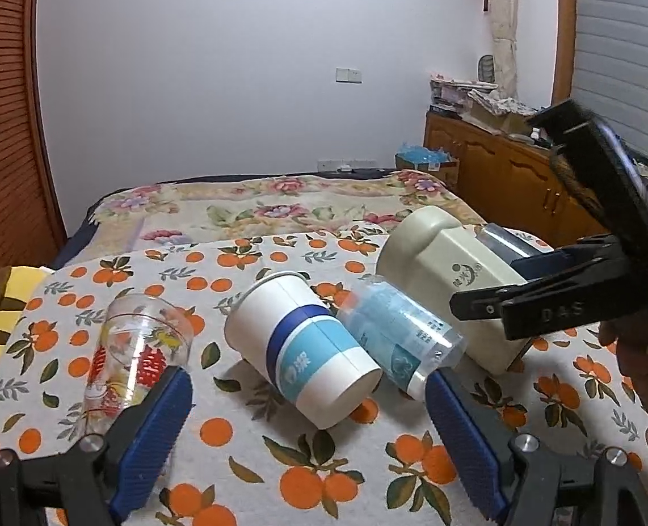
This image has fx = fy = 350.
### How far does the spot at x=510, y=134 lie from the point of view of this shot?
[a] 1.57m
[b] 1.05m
a

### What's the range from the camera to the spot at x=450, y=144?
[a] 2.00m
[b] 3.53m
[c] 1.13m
a

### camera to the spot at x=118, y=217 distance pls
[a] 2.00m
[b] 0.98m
b

